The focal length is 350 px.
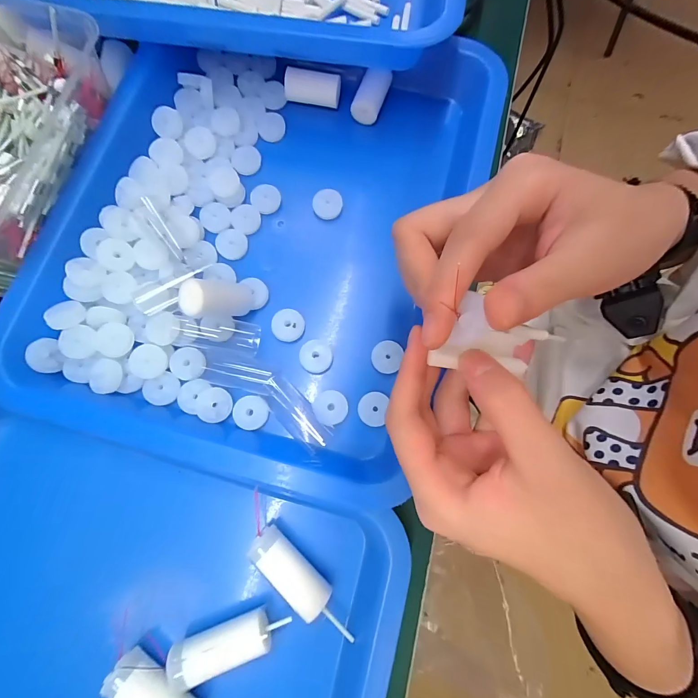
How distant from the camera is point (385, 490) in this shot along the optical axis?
0.600 feet

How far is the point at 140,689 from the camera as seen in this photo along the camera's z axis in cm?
16.3

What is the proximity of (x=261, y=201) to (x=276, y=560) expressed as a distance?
0.746 ft

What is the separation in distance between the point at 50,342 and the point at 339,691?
0.257m

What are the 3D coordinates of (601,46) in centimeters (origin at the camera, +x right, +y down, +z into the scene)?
(86.6, -104.3, 122.0)

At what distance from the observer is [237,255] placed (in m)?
0.239

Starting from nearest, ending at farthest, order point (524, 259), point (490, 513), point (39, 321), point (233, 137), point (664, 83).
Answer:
1. point (490, 513)
2. point (524, 259)
3. point (39, 321)
4. point (233, 137)
5. point (664, 83)

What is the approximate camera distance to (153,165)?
9.46 inches

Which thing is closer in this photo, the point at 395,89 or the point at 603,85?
the point at 395,89

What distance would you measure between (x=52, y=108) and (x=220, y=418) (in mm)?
223

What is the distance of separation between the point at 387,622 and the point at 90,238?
0.286 m

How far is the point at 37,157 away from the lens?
208mm

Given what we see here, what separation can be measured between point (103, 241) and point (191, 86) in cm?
14.1

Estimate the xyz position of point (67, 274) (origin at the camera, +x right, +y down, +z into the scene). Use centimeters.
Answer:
(-17.5, -4.6, 21.0)

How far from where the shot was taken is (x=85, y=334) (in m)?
0.210

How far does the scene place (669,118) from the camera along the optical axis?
1293 mm

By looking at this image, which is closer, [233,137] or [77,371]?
[77,371]

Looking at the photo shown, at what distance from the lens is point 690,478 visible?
219 millimetres

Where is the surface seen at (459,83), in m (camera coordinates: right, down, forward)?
(0.084, -0.202, 0.267)

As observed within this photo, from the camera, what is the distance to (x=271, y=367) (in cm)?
22.0

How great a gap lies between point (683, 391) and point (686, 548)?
100 mm

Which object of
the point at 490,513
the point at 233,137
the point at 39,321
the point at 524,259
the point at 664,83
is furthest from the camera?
the point at 664,83
